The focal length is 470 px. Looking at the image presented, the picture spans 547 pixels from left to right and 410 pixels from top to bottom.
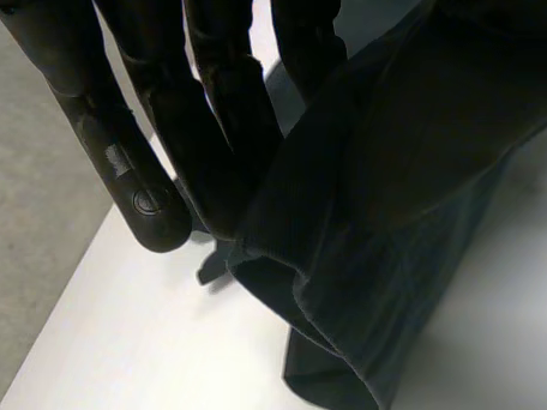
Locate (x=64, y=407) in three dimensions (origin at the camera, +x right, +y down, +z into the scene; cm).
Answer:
(-26.4, 25.5, 58.0)

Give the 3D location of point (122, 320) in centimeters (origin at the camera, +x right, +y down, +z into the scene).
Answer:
(-19.2, 14.8, 59.7)

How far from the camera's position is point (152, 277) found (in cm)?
60.2

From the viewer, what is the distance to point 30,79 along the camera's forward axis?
28.30 inches

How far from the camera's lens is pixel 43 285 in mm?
736

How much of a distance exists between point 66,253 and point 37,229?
57 mm

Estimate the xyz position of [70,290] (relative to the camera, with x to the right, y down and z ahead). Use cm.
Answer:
(-31.8, 13.5, 73.4)

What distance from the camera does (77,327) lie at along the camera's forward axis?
663mm

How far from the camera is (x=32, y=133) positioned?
0.723 metres

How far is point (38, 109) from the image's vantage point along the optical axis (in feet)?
2.386

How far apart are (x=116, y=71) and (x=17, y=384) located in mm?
511

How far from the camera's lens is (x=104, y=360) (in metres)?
0.579

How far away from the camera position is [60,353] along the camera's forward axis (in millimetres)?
656

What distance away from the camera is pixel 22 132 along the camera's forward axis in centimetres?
71.4
